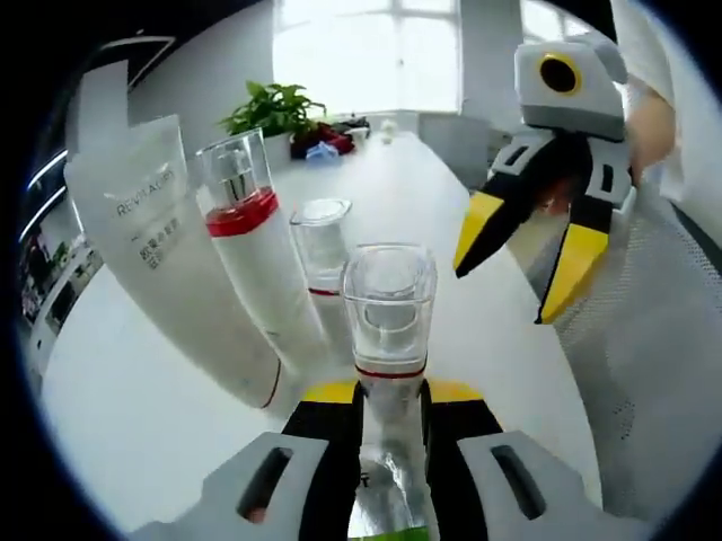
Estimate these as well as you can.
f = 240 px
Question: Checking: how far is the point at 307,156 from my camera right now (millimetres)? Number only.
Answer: 647

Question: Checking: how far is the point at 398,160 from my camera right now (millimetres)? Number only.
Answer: 682

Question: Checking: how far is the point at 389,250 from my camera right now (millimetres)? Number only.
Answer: 76

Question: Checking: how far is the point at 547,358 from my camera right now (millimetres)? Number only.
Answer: 163

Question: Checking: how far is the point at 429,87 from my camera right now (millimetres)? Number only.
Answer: 1565

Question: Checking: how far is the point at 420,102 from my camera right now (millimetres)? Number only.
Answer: 1665

